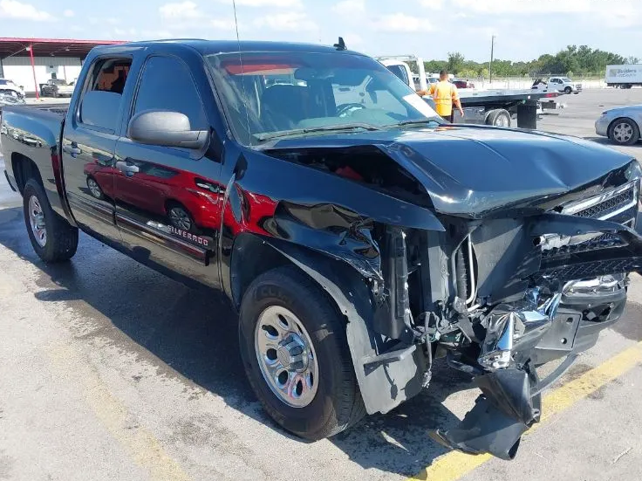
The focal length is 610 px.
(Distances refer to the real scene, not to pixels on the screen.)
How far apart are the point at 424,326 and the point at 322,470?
0.94 metres

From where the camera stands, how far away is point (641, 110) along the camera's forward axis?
47.1 ft

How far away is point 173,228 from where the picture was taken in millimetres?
3782

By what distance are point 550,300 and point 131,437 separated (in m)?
2.26

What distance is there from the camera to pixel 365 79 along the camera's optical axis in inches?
170

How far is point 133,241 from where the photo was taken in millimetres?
4345

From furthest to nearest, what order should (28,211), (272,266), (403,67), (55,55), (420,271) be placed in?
(55,55) → (403,67) → (28,211) → (272,266) → (420,271)

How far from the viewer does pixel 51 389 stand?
3778mm

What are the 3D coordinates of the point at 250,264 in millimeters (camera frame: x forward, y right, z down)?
(3344, -383, 133)

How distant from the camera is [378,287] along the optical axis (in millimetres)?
2617

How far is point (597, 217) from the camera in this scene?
10.4ft

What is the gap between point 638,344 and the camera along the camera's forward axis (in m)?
4.25

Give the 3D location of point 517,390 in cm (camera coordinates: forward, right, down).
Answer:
(246, 79, 60)

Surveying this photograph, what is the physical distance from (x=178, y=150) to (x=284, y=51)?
107cm

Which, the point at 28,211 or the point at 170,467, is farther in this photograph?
the point at 28,211

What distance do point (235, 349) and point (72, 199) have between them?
200 centimetres

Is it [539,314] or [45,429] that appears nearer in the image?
[539,314]

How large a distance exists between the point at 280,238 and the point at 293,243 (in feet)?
0.27

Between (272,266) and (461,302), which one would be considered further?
(272,266)

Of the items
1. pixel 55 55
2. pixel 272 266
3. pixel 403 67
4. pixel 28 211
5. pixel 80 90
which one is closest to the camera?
pixel 272 266

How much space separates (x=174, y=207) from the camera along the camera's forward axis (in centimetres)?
372

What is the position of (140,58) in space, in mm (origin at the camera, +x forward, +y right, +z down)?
(4233, -1249, -1252)

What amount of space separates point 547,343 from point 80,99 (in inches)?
157
